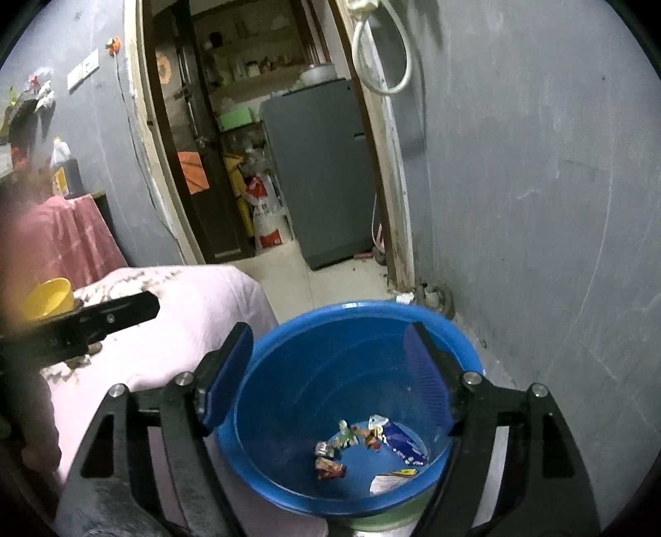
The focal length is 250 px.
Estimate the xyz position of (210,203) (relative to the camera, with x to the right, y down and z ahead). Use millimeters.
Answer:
(-725, -374, 1458)

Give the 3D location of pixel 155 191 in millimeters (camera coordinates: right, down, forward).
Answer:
(-534, -225, 645)

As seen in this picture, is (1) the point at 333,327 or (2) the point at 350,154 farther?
(2) the point at 350,154

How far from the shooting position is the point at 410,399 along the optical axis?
35.0 centimetres

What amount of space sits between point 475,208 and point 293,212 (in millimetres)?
773

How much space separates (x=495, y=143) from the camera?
40.4 centimetres

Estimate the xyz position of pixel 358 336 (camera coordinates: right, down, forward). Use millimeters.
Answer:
(46, 104, 346)

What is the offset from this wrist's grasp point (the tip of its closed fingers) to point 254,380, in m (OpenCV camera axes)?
(-0.088, 0.107, 0.148)

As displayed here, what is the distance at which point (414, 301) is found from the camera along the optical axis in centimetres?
89.3

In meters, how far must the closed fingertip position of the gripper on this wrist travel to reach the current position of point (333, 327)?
0.22

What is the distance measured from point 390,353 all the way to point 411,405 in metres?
0.12

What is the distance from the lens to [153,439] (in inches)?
5.22

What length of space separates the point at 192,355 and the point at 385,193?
29.64 inches

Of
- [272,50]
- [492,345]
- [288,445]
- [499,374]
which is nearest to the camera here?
[288,445]

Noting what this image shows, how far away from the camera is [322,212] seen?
114.4cm

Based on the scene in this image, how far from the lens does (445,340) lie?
0.25m

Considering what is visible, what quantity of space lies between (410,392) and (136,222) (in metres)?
0.89

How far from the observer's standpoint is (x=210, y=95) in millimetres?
1484

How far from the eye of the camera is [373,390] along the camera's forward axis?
15.16 inches

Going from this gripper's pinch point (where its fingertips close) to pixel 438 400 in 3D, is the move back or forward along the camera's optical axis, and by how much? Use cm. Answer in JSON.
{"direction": "back", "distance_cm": 5.9}

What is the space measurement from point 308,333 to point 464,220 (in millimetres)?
544

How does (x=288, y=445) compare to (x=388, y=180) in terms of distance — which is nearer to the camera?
(x=288, y=445)

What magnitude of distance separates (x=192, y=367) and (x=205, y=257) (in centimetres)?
71.0

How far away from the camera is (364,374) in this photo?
0.38 metres

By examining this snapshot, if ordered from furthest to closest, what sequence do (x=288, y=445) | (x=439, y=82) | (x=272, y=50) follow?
(x=272, y=50), (x=439, y=82), (x=288, y=445)

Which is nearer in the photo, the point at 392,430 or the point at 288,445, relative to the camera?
the point at 288,445

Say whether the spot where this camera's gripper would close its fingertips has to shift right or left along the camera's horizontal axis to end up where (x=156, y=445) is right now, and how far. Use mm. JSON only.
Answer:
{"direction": "left", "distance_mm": 139}
